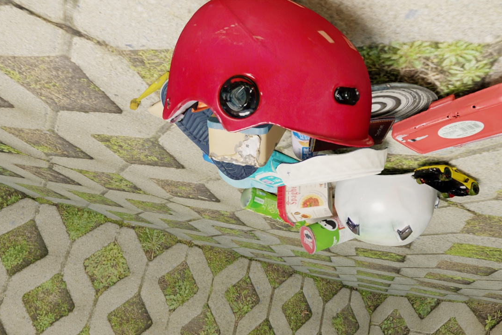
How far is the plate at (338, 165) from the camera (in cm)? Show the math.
Endpoints: (277, 174), (386, 157)
Actual size ≈ 20.4 cm
Size in pixels = √((386 - 277)² + (174 - 157)²) = 110 px
Focal length ≈ 430 px
Distance from the camera = focal length · actual size / size in pixels = 430 · 20.4 / 110 = 79.7 cm
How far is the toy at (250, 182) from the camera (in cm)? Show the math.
Endpoints: (220, 176), (276, 190)
Actual size ≈ 14.9 cm
Size in pixels = √((276 - 220)² + (190 - 176)²) = 58 px
Distance from the camera = focal length · actual size / size in pixels = 430 · 14.9 / 58 = 110.5 cm
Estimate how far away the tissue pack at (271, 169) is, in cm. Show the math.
Endpoints: (285, 154), (265, 185)
Actual size ≈ 8.5 cm
Size in pixels = √((285 - 265)² + (185 - 154)²) = 37 px
Distance from the camera = focal length · actual size / size in pixels = 430 · 8.5 / 37 = 98.8 cm
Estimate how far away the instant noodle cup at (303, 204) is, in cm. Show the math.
Endpoints: (276, 204), (333, 204)
Actual size ≈ 14.1 cm
Size in pixels = 333 - 276 = 57 px
Distance from the camera = focal length · actual size / size in pixels = 430 · 14.1 / 57 = 106.4 cm
